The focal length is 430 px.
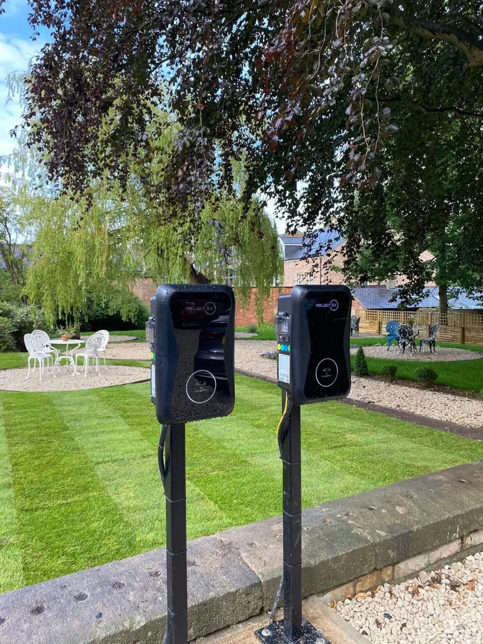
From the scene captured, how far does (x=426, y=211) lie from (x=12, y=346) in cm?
1205

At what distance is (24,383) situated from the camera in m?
7.99

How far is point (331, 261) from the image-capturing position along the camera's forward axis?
761cm

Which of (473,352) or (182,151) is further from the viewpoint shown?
(473,352)

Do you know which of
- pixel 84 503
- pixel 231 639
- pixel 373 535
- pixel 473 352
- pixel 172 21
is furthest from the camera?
pixel 473 352

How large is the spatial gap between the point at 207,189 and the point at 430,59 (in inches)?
152

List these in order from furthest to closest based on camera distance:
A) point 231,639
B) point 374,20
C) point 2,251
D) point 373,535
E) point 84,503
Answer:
point 2,251
point 84,503
point 374,20
point 373,535
point 231,639

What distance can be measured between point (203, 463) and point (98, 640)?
2442 mm

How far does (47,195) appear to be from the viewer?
37.0 ft

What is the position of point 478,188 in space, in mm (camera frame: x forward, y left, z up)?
(6555, -3581, 2015)

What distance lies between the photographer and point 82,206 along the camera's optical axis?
392 inches

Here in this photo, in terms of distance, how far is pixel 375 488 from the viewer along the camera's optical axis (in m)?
2.73

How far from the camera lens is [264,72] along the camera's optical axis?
3.38 meters

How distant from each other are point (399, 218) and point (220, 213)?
4052mm

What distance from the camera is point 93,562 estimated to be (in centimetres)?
237

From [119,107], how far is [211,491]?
12.4 feet

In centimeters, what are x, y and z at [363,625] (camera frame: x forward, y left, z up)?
(190, -53, -133)

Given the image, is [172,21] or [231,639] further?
[172,21]

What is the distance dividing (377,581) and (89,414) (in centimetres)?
449

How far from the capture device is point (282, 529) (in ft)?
7.25

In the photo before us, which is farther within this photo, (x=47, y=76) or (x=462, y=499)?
(x=47, y=76)

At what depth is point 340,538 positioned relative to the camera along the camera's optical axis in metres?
2.10

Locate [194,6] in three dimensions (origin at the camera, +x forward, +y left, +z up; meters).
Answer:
(3.38, 0.37, 2.47)
